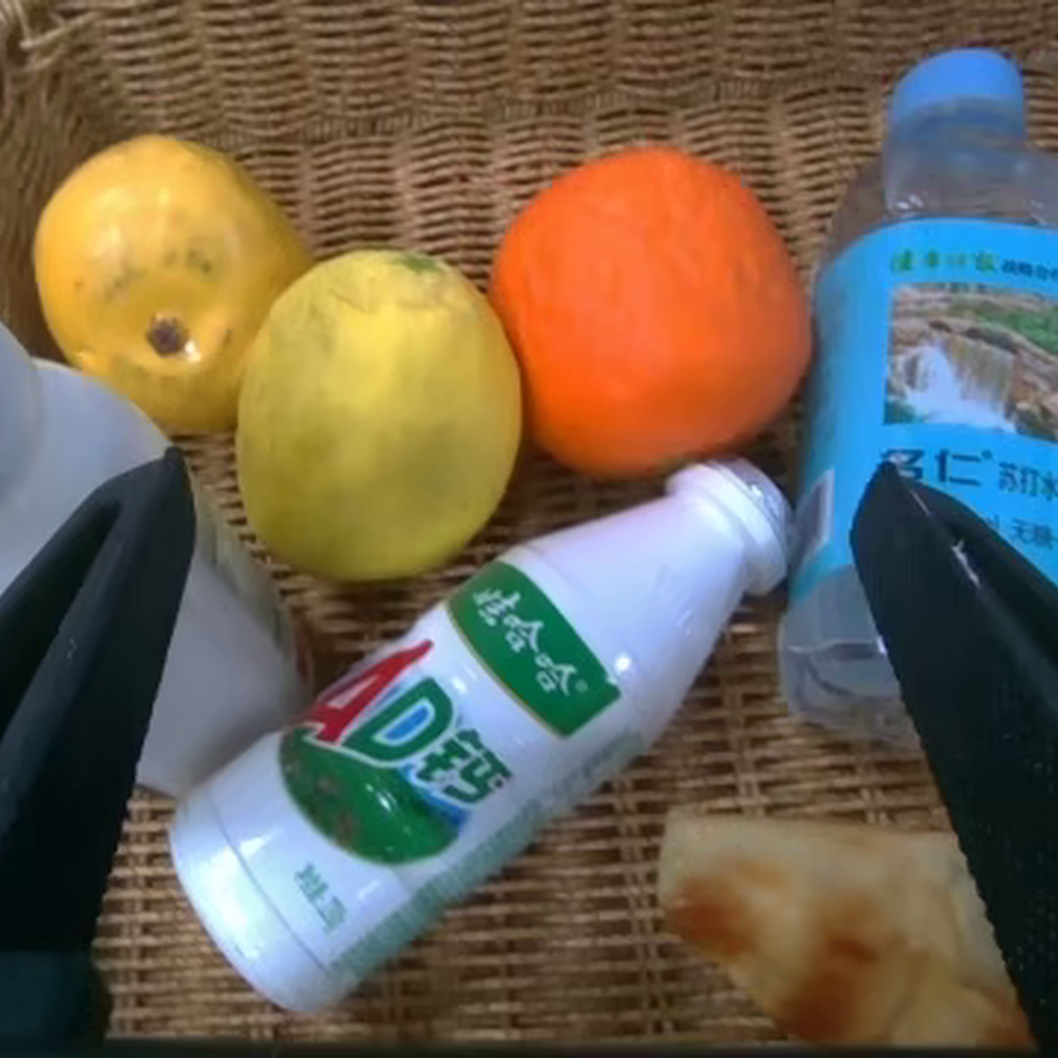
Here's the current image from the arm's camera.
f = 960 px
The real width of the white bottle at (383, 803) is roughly 1.8in.
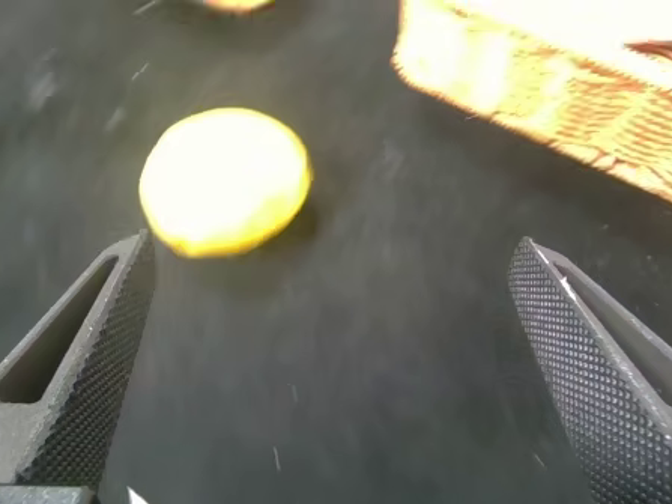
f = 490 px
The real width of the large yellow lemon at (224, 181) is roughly 3.3in.
